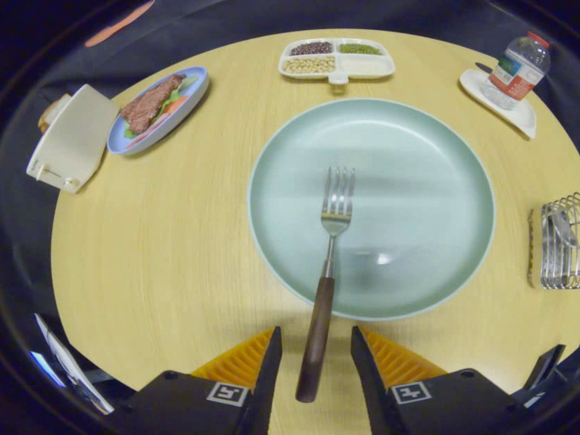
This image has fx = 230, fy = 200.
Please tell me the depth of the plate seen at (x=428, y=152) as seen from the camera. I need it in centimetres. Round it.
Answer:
17 cm, roughly.
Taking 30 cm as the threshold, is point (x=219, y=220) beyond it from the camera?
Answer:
nope
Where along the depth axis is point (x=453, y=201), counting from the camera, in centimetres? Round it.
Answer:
16 cm, roughly.
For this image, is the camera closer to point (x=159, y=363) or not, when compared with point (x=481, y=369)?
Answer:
nope
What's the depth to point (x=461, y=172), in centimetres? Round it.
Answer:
16 cm.
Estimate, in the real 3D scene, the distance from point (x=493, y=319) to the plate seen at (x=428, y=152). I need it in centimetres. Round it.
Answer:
Around 19 cm.
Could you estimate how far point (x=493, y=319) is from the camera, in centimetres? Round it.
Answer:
Roughly 11 cm.
